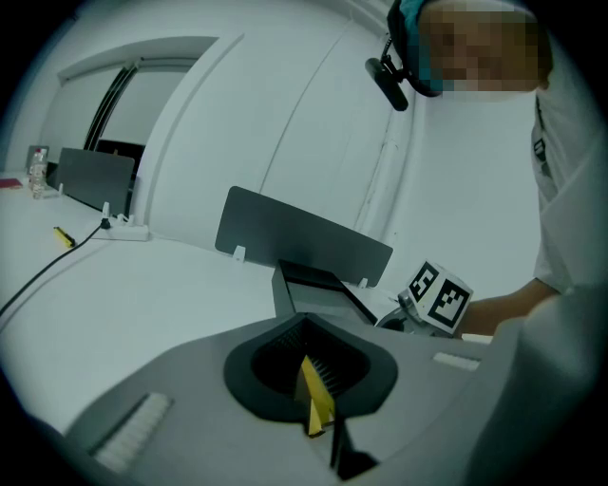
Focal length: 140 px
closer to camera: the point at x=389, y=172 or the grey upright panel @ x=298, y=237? The grey upright panel @ x=298, y=237
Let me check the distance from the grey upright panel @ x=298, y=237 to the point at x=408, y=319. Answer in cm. 42.6cm
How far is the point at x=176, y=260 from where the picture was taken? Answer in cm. 32.6cm
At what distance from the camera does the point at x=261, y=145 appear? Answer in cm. 52.3cm
